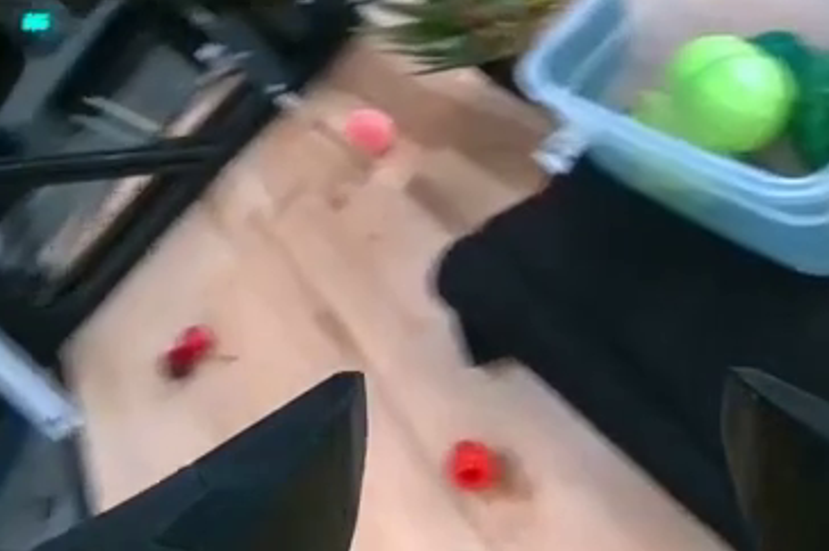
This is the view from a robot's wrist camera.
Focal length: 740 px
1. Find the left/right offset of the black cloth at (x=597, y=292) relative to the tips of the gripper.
0.044 meters to the right
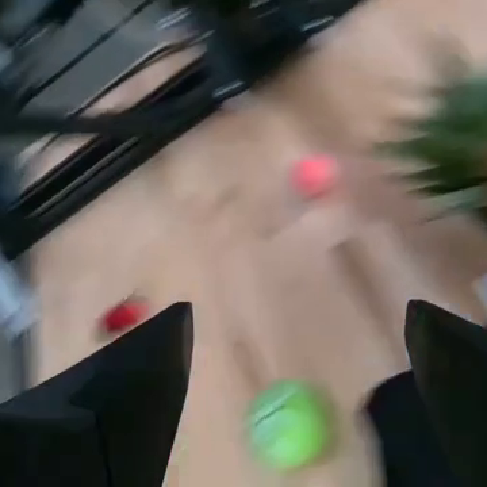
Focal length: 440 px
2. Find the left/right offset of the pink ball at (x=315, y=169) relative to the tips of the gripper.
0.031 meters to the right
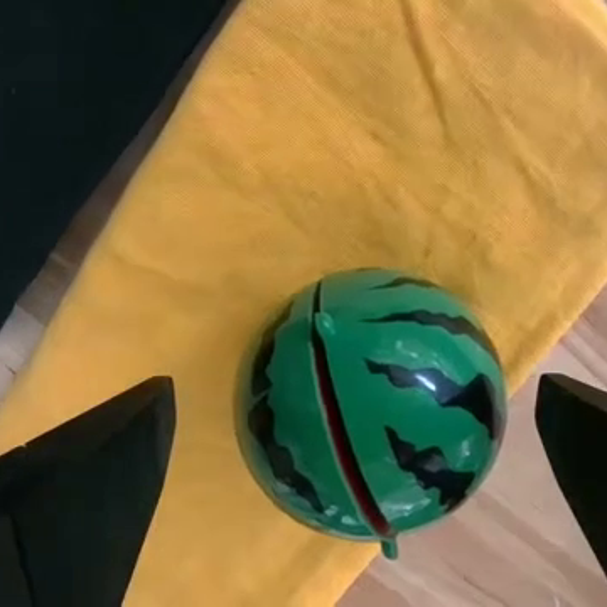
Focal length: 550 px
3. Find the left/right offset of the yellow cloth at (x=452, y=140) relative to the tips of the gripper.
0.025 meters to the right
